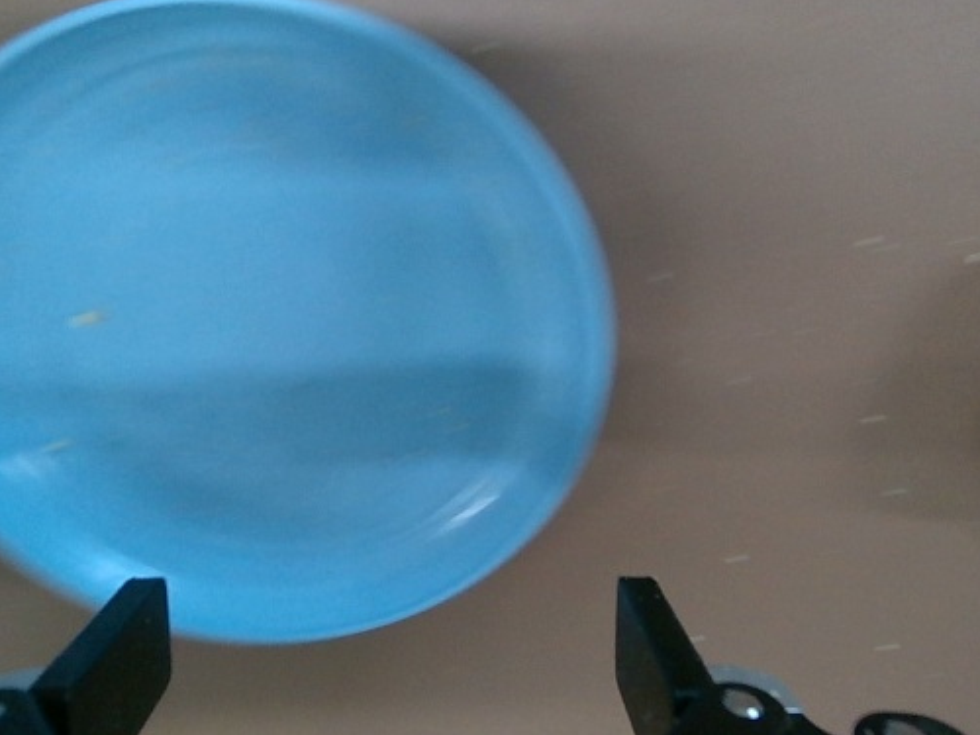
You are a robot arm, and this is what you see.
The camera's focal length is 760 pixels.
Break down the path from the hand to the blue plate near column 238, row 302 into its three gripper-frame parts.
51 millimetres left, 58 millimetres up, 65 millimetres forward

